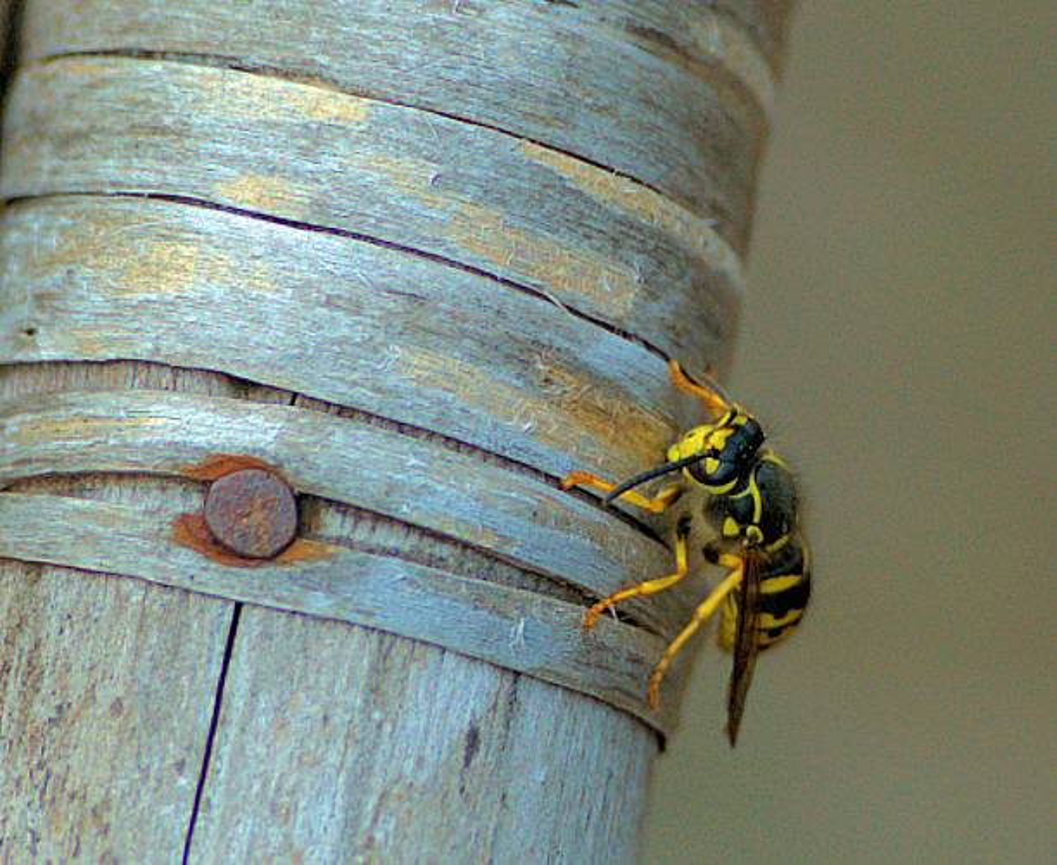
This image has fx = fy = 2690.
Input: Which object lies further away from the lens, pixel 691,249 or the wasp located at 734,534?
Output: wasp located at 734,534
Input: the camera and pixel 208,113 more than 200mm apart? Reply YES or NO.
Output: NO
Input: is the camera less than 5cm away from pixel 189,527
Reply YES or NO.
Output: NO
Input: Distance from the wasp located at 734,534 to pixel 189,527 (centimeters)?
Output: 4.9
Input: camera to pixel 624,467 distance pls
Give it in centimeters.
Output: 13.1
